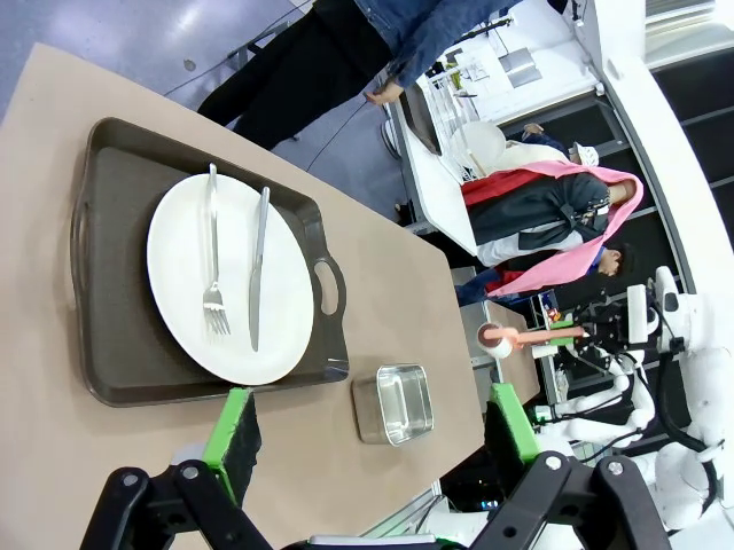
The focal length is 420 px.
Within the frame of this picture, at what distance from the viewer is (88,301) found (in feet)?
1.030

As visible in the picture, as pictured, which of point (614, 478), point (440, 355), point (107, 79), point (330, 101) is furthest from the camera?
point (330, 101)

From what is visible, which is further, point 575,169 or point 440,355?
point 575,169

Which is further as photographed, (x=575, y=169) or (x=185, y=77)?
(x=575, y=169)

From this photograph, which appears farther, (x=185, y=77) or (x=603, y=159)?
(x=603, y=159)

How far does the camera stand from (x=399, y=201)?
3.425 metres

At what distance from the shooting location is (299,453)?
0.494 meters

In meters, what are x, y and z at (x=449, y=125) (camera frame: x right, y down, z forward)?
(0.402, -0.757, 1.901)

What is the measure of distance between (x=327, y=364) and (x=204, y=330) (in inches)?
8.78

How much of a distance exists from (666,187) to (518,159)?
265.2cm

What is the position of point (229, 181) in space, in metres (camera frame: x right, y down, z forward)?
(-0.171, -0.125, 0.494)

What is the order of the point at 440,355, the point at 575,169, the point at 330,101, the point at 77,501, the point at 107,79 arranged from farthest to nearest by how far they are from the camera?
the point at 575,169
the point at 330,101
the point at 440,355
the point at 107,79
the point at 77,501

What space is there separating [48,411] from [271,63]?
1215 millimetres

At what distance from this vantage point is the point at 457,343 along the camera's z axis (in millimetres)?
1130

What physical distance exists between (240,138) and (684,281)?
15.062 ft

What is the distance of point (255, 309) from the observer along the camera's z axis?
485 mm

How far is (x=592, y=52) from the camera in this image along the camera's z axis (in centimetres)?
341.7

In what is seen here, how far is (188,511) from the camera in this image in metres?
0.088

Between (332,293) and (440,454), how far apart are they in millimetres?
452

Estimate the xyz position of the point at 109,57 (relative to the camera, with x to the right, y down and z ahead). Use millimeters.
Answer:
(-986, -860, 1219)

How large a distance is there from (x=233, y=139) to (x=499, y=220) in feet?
5.295

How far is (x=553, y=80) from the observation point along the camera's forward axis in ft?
12.571

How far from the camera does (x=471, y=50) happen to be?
3.802 m
